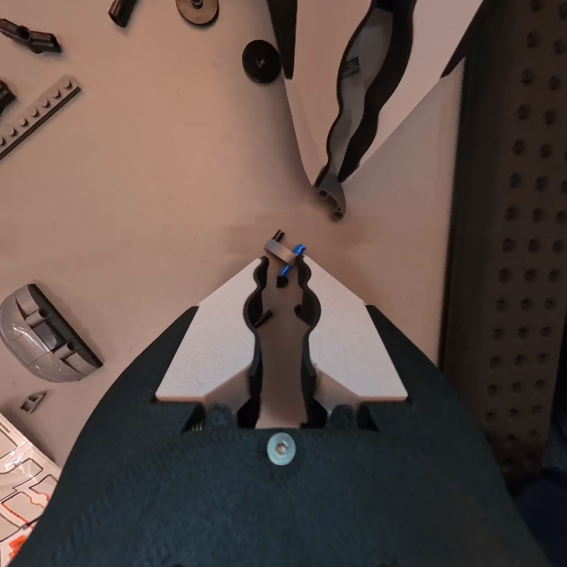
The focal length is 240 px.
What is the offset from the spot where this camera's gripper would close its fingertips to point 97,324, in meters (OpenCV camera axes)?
(-0.121, 0.042, 0.002)

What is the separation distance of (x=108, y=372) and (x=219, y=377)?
0.453 ft

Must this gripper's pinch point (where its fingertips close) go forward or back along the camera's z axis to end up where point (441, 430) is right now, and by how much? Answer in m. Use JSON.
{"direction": "back", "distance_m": 0.096}

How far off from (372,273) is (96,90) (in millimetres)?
209

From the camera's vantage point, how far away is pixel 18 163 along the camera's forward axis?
0.451 feet

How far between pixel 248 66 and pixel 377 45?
0.08 m

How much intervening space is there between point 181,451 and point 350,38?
135 mm

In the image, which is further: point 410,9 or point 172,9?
point 172,9

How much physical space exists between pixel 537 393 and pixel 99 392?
0.33m

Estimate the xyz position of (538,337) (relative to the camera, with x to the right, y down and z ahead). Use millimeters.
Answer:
(196, 41, 183)

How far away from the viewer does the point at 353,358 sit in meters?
0.07

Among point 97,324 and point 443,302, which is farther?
point 443,302

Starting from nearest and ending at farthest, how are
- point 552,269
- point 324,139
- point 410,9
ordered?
1. point 410,9
2. point 324,139
3. point 552,269

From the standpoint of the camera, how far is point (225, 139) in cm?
15.3

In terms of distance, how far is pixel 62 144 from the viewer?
140 mm

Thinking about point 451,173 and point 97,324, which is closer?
point 97,324

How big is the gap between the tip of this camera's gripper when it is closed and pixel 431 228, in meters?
0.12

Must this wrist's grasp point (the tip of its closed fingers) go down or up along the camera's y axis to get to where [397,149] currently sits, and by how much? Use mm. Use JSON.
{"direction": "up", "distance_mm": 81}

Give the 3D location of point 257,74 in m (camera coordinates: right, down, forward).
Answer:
(-0.016, -0.131, 0.149)

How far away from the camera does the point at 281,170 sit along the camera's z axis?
161mm

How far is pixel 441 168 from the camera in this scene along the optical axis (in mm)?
178

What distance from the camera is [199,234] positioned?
158 mm

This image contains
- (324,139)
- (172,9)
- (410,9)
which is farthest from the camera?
(172,9)

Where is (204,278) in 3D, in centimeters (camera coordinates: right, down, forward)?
(-5.3, -0.4, 16.1)

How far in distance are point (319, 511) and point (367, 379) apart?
0.03 metres

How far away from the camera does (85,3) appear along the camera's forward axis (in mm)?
134

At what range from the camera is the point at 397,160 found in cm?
17.2
